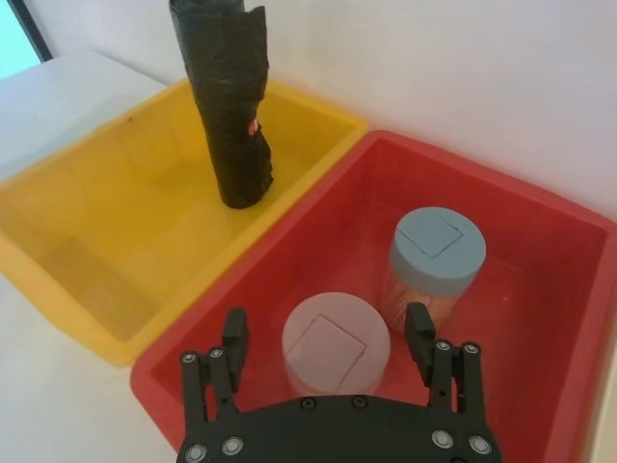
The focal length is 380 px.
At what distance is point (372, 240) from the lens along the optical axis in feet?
1.042

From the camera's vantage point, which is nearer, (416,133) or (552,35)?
(552,35)

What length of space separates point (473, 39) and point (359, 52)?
0.094 meters

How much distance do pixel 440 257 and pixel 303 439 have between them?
138 millimetres

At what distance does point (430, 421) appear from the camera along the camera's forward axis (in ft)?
0.340

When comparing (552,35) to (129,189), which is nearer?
(552,35)

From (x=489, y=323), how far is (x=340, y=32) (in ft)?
0.845

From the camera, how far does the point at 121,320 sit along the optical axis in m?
0.282

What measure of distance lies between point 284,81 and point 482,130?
19.5cm

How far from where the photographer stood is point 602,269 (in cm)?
22.5

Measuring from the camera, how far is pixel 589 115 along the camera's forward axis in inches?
9.45

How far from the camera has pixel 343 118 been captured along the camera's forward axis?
32.8 cm

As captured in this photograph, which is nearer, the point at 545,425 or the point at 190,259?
the point at 545,425

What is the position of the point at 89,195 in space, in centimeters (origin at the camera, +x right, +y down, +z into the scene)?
(-19.0, -3.1, 32.4)

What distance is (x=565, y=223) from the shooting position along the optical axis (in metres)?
0.259

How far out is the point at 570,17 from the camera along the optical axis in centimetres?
21.5

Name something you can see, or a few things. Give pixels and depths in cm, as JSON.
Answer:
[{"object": "pale-lidded jar", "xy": [335, 341], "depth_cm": 18.0}, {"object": "grey-lidded jar", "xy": [436, 249], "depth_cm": 21.2}, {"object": "red bin", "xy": [540, 203], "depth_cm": 26.2}]

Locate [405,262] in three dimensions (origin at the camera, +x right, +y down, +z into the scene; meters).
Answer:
(0.053, 0.017, 0.212)
